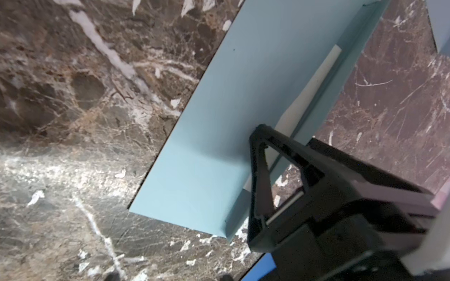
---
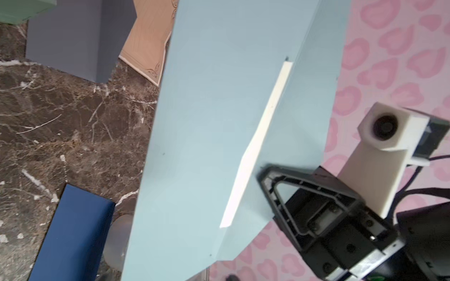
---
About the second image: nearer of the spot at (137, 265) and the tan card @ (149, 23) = The spot at (137, 265)
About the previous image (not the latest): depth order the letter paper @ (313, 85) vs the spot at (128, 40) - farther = The letter paper @ (313, 85)
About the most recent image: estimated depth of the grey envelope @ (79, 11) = 32.8 cm
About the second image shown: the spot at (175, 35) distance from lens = 8.5 cm
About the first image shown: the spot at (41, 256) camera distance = 12.1 cm
